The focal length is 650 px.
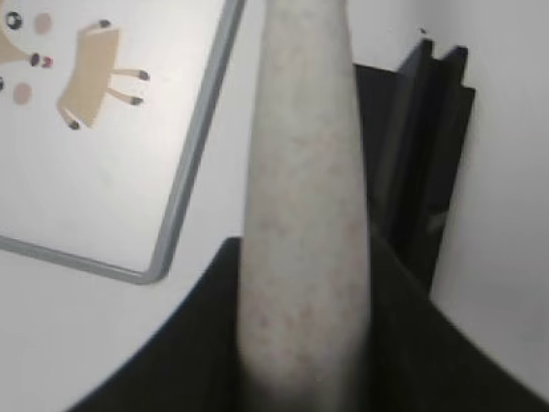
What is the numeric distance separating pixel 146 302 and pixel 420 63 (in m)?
0.23

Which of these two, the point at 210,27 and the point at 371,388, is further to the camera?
the point at 210,27

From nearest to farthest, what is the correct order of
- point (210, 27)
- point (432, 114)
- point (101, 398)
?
point (101, 398) → point (432, 114) → point (210, 27)

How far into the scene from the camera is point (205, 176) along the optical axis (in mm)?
398

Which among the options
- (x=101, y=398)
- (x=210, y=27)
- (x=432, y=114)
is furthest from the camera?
(x=210, y=27)

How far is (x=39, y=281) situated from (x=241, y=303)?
0.34 m

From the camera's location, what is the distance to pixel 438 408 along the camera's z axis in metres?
0.07

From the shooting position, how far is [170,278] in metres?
0.40

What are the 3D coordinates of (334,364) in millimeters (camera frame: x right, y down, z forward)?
(8, 20, 85)

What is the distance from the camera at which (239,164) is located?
39.6 centimetres

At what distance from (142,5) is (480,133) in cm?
21.5

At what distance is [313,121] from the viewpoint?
91 millimetres

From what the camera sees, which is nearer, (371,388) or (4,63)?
(371,388)

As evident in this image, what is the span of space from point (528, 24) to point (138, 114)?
0.24m

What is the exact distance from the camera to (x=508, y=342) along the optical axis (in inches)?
15.39

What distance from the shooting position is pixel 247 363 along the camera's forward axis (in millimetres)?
88

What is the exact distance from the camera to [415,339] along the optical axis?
8.4cm

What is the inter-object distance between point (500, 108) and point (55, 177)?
0.27m

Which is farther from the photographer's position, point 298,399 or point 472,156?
point 472,156

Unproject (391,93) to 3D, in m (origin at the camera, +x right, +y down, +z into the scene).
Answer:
(0.069, -0.066, 0.378)

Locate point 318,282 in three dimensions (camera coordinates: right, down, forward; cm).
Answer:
(0.6, 1.0, 8.7)

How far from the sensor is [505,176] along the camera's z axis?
0.38m

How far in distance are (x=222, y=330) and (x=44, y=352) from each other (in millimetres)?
356
